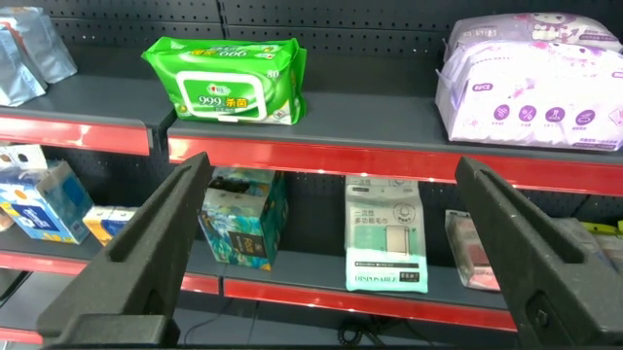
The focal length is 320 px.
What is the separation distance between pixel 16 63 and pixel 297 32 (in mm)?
450

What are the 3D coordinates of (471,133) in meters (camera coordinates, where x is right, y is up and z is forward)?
(0.202, 0.058, 0.400)

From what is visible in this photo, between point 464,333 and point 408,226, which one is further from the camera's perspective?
point 464,333

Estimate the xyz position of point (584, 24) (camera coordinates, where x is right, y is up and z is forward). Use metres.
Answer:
(0.377, 0.214, 0.439)

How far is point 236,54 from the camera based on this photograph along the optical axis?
15.69 inches

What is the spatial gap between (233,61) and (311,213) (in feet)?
1.664

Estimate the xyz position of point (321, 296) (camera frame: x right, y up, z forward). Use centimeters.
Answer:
(2.3, -25.0, 68.5)

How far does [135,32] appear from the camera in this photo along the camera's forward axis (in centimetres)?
65.1

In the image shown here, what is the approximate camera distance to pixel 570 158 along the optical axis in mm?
392

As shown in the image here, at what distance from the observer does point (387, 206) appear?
71.8 cm

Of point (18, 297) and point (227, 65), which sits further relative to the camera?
point (18, 297)

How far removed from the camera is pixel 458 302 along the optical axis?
2.209 ft

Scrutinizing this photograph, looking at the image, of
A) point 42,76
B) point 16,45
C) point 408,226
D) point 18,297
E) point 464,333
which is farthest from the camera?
point 18,297

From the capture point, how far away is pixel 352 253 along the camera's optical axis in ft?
2.259

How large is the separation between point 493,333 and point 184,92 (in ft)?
3.415

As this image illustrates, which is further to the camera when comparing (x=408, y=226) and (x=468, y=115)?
(x=408, y=226)

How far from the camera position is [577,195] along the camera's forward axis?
0.777m

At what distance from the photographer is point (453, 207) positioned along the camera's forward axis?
819 mm

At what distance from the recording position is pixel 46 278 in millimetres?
1163

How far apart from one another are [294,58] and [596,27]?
1.362ft

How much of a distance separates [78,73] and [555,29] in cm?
76.8

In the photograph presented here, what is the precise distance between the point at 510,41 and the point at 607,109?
0.438ft

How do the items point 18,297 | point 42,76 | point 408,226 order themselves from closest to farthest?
point 42,76 → point 408,226 → point 18,297
